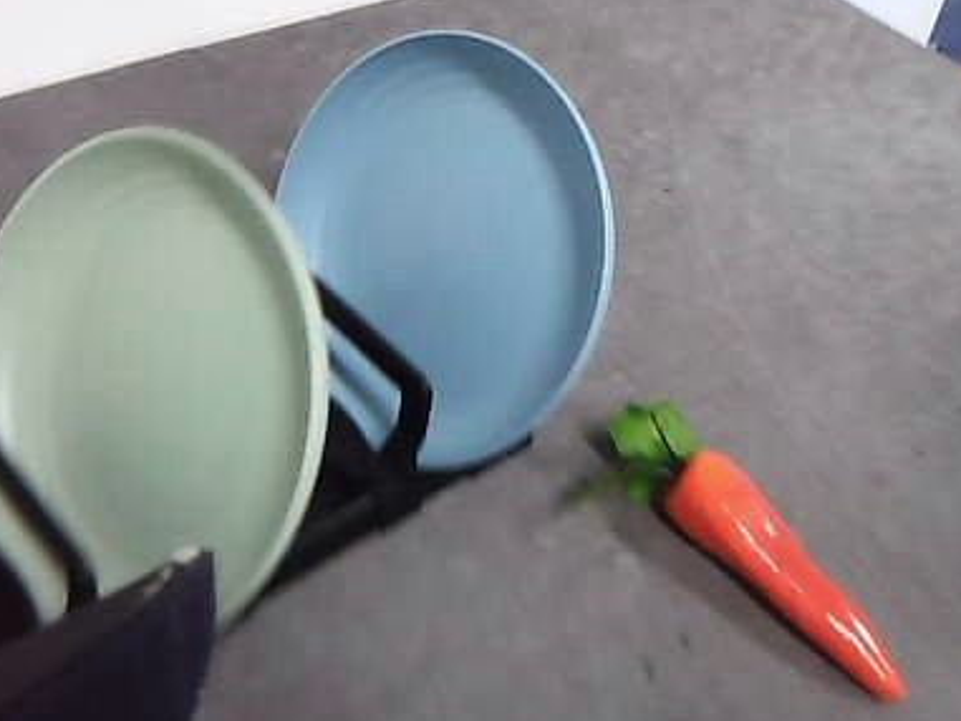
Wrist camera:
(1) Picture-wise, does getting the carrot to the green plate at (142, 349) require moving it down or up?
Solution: up
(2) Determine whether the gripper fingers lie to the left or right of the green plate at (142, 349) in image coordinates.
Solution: right
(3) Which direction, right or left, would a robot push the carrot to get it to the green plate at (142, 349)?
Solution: left
